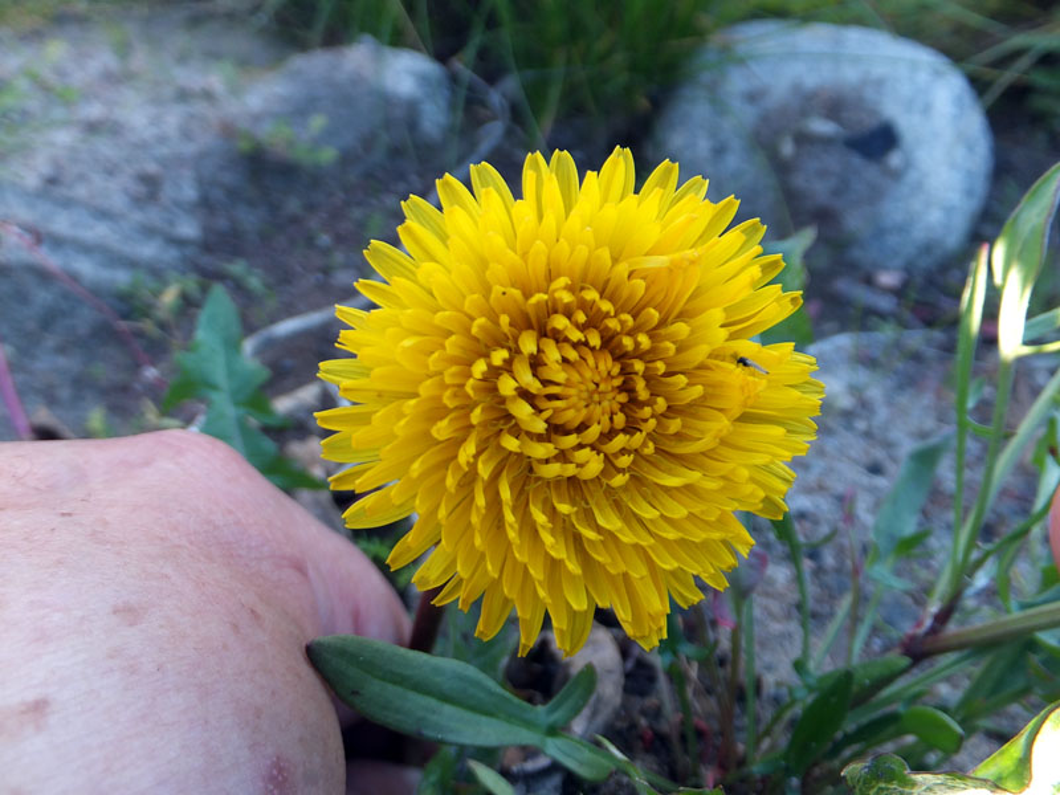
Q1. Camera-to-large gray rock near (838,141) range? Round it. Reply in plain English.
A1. The depth is 0.33 m.

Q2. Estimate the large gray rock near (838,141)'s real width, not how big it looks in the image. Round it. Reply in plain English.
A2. 0.10 m

